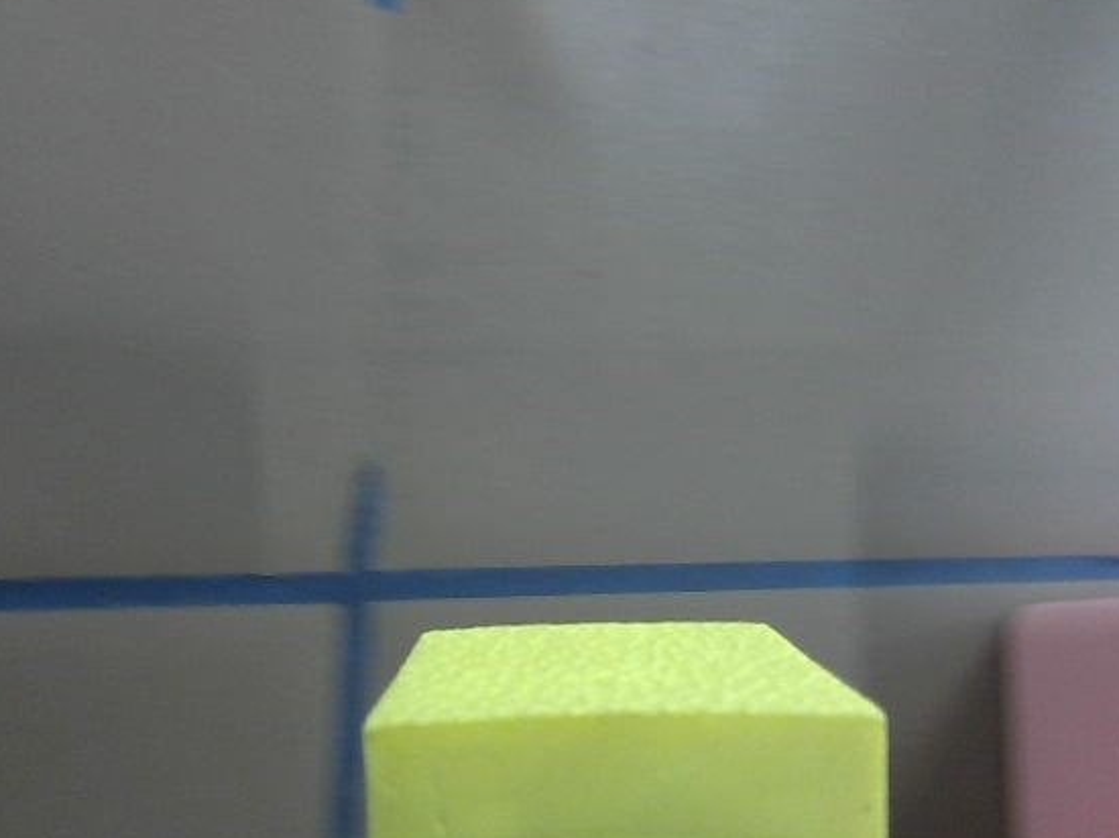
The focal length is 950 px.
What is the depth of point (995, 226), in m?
0.372
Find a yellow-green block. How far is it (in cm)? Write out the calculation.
Location: (572, 775)
Endpoints: (367, 775), (886, 775)
Size in pixels = 886 - 367 = 519 px
Physical size ≈ 5.6 cm
Distance = focal length * physical size / size in pixels = 950 * 5.6 / 519 = 10.3 cm
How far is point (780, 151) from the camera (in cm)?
35.5
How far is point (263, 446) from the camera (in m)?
0.300
